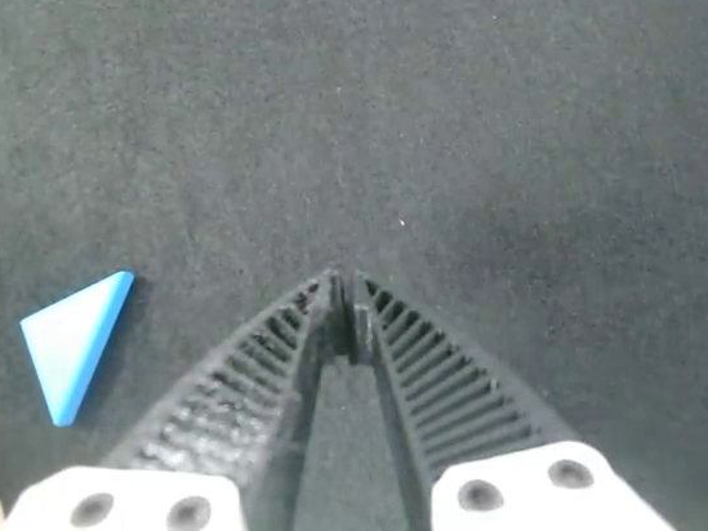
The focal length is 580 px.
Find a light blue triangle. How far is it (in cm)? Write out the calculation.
Position in the image: (75, 342)
Opposite edges: (23, 319), (102, 353)
Size in the image = sqrt((102 - 23)^2 + (353 - 319)^2) = 86 px
True size: about 2.6 cm
Distance from the camera = focal length * true size / size in the image = 580 * 2.6 / 86 = 17.5 cm
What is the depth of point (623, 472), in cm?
16.4
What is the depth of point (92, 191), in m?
0.191
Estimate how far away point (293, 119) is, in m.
0.191
